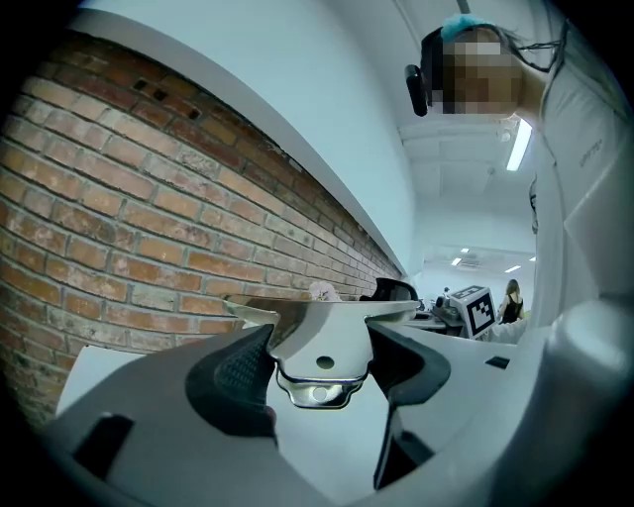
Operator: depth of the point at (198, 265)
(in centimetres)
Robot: about 31.7 cm
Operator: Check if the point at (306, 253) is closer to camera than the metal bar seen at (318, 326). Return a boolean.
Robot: false
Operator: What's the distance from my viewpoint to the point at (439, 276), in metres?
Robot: about 3.711 m
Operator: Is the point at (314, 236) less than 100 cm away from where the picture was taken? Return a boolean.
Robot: true
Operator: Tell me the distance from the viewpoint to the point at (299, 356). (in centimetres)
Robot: about 6.7 cm
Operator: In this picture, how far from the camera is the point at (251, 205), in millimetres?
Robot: about 410 mm
